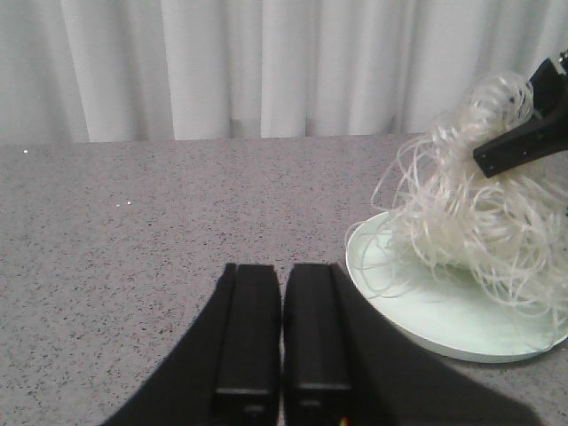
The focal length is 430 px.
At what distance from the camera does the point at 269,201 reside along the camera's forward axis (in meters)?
0.499

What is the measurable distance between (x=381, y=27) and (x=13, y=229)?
0.513 metres

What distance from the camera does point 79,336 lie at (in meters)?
0.327

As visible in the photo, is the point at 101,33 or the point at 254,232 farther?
the point at 101,33

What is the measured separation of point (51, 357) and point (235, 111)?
0.447m

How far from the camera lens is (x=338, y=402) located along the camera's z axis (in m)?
0.075

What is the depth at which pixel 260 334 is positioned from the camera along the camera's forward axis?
8.5 centimetres

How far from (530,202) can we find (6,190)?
542 mm

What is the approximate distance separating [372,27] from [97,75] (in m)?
0.382

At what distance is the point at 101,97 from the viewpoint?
618 mm

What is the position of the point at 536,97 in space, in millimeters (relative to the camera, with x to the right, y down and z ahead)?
(179, -68, 311)

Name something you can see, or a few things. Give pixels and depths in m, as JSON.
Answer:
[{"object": "plate", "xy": [444, 320], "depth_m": 0.337}, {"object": "vermicelli", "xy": [470, 223], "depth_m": 0.312}]

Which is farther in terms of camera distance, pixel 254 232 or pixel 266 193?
pixel 266 193

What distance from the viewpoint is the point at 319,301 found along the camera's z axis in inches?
3.88

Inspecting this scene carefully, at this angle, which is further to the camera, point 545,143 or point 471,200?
point 471,200

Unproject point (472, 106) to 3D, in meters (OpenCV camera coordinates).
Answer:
(0.133, -0.061, 0.311)

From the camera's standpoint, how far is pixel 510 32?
0.652 metres

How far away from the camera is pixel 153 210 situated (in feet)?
1.575
